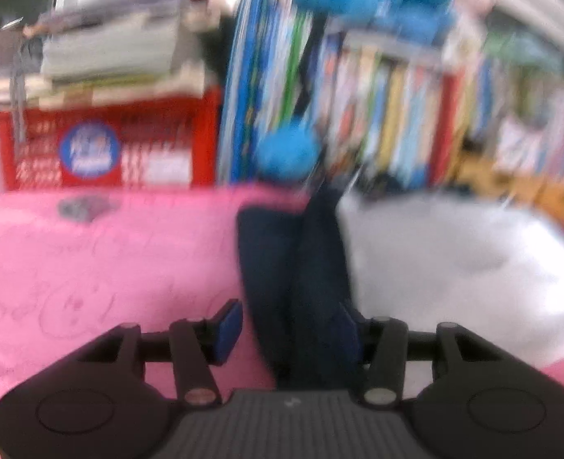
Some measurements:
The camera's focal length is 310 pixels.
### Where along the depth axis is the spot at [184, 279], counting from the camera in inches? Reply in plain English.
The spot at [184, 279] lies at roughly 9.2 inches from the camera.

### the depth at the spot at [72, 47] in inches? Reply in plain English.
In this image, the depth of the spot at [72, 47] is roughly 10.3 inches.

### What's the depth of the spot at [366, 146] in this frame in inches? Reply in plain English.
The camera sees the spot at [366, 146] at a depth of 17.8 inches.

